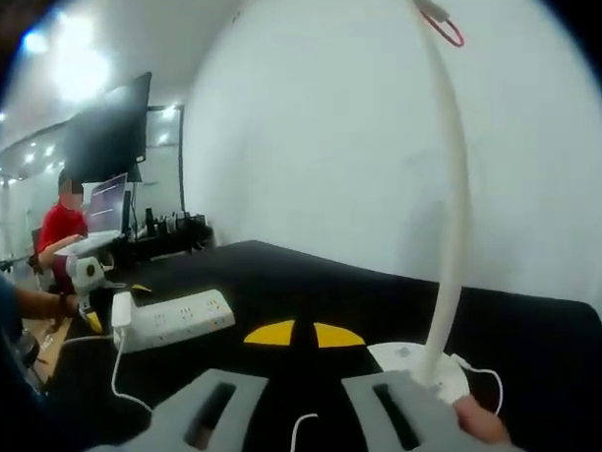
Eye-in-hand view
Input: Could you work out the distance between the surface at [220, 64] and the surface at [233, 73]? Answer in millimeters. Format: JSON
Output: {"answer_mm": 340}
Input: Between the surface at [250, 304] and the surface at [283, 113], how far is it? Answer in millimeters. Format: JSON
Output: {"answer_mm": 599}
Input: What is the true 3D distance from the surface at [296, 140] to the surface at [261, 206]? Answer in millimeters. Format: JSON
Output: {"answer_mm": 323}
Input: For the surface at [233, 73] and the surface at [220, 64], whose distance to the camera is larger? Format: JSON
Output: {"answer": "surface at [220, 64]"}
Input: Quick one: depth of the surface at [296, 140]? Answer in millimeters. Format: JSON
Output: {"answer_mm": 610}
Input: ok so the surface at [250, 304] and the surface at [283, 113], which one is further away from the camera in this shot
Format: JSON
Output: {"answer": "surface at [283, 113]"}
